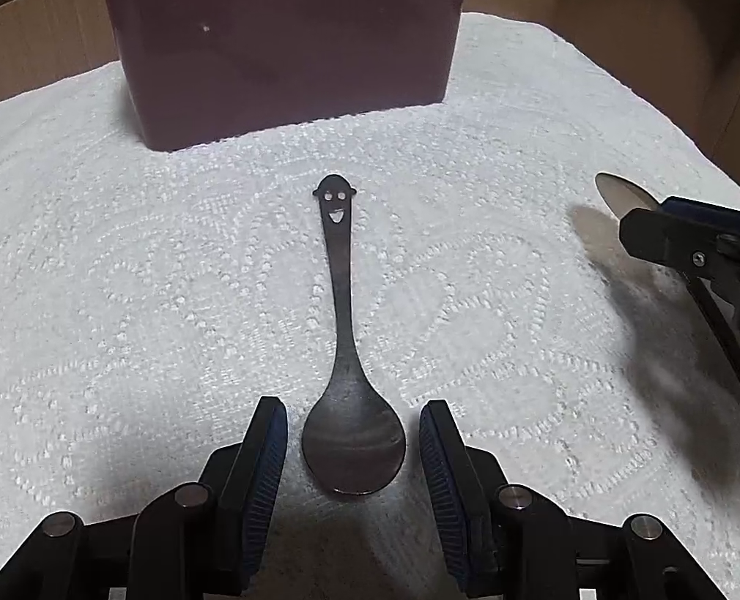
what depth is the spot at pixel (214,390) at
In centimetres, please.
13.0cm
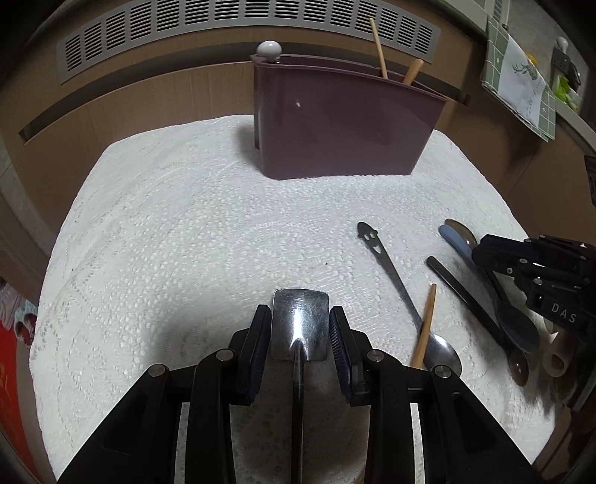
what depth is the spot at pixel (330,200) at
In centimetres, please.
19.3cm
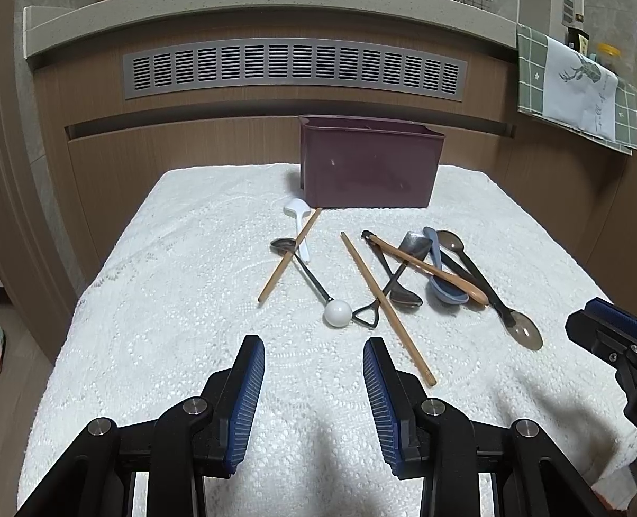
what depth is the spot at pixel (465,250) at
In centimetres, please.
36.2cm
